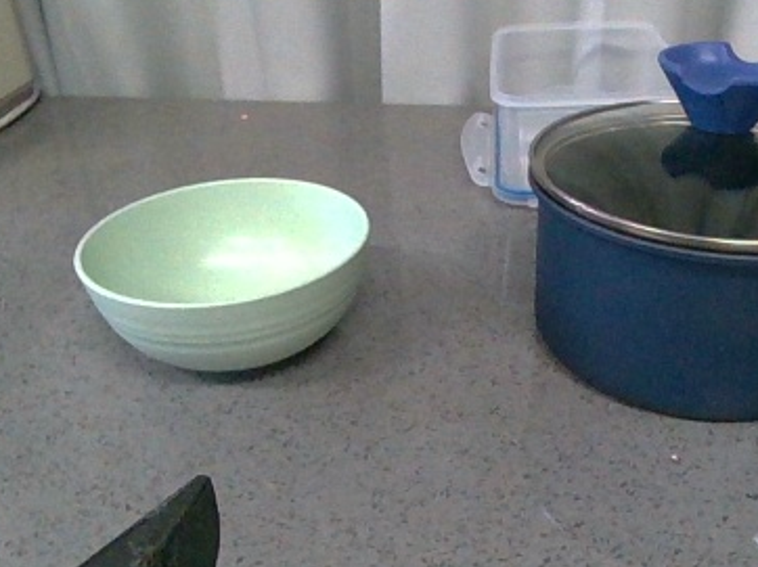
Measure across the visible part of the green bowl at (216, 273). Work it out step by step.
Physical size: about 12.4 cm
Opposite edges: (78, 274), (361, 274)
Size in pixels = 361 - 78 = 283 px
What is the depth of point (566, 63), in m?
0.733
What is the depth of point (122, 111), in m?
0.744
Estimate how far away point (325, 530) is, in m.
0.309
